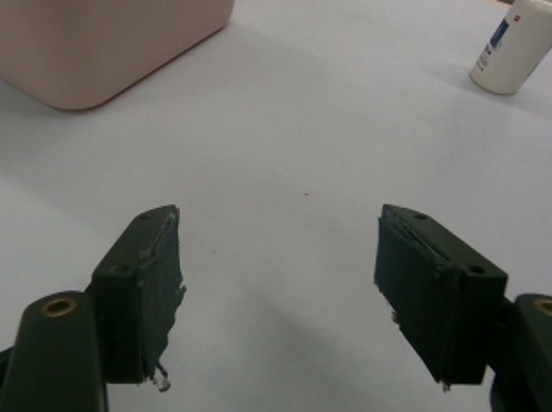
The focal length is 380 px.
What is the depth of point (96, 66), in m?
0.17
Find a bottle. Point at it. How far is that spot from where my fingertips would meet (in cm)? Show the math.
Where the fingertips would meet: pixel (276, 233), depth ≈ 11.2 cm
Bottle: pixel (521, 44), depth ≈ 21.3 cm
Ahead = object depth - fingertip depth = 21.3 - 11.2 = 10.1 cm
Right of the fingertips ≈ 14.5 cm
Down from the fingertips ≈ -9.9 cm
Total distance = √(ahead² + right² + down²) = √(10.1² + 14.5² + (-9.9)²) = 20.3 cm
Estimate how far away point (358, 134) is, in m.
0.20
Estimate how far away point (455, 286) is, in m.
0.07
